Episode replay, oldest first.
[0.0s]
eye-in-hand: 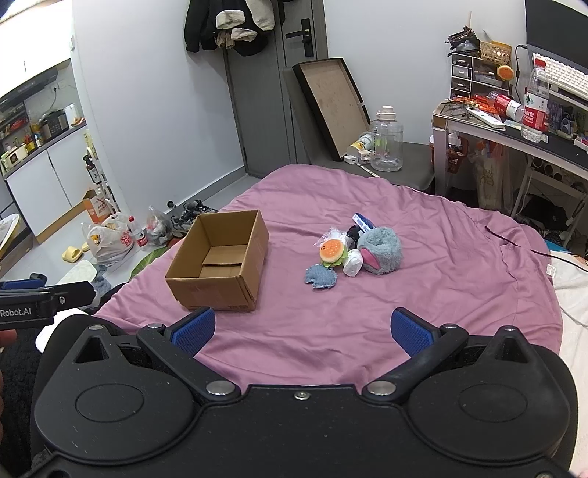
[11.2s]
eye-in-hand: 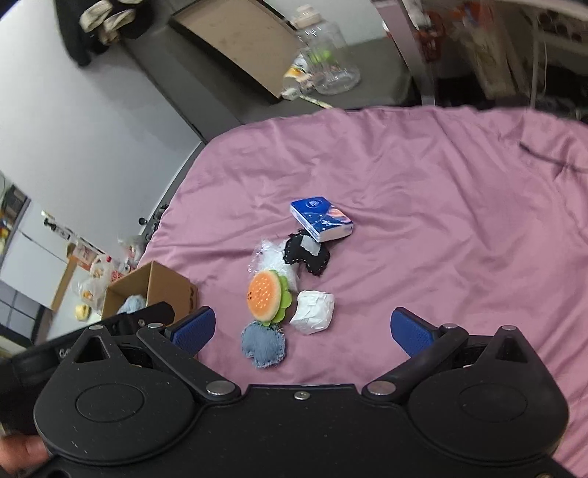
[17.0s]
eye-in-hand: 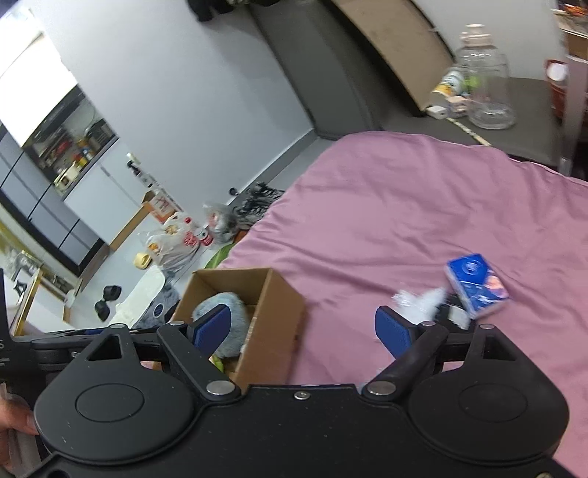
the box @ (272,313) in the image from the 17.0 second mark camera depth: 30.3 cm
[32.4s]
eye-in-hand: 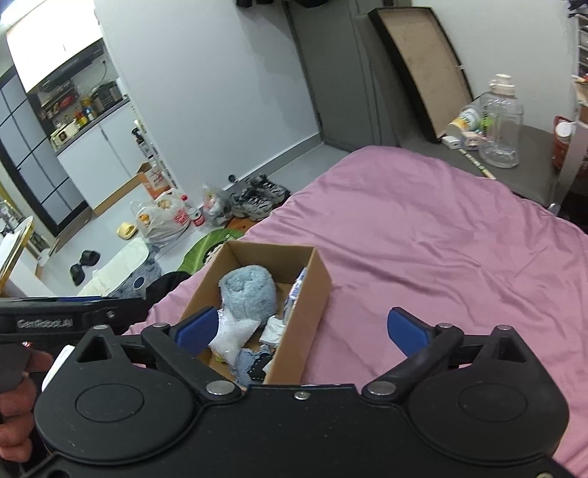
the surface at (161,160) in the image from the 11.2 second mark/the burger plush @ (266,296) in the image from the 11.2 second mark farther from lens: The surface at (161,160) in the image from the 11.2 second mark
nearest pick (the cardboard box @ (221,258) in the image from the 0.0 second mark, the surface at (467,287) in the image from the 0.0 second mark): The surface at (467,287) in the image from the 0.0 second mark
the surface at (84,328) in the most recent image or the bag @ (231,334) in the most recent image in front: The surface at (84,328) in the most recent image
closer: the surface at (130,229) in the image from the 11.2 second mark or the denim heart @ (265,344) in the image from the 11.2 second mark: The denim heart @ (265,344) in the image from the 11.2 second mark
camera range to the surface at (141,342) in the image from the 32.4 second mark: 7.7 cm
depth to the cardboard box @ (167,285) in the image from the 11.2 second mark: 35.5 cm
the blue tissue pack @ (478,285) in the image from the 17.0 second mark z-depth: 24.8 cm
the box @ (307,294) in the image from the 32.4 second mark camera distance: 32.9 cm
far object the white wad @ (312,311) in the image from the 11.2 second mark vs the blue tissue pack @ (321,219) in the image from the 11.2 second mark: The blue tissue pack
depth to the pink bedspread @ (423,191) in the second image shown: 31.0 cm
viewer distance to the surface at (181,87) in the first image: 133.2 cm
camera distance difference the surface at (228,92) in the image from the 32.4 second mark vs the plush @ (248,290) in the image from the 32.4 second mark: 85.1 cm
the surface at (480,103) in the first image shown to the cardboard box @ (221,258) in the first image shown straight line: 91.5 cm
